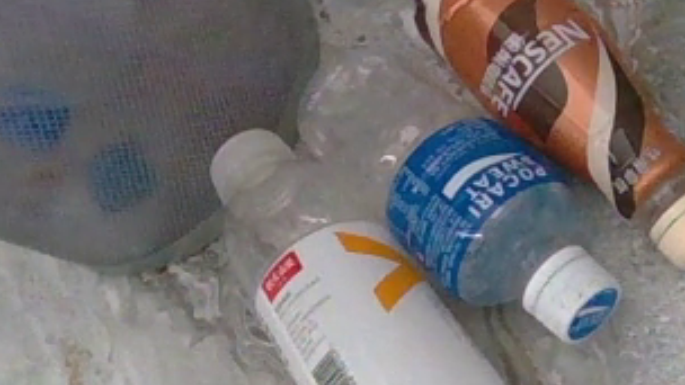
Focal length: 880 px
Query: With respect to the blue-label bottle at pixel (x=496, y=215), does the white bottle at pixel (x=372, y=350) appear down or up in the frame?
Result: down
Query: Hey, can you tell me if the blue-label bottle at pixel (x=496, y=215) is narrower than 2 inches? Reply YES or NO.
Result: NO
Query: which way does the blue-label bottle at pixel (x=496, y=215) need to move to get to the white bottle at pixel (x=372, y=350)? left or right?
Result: left
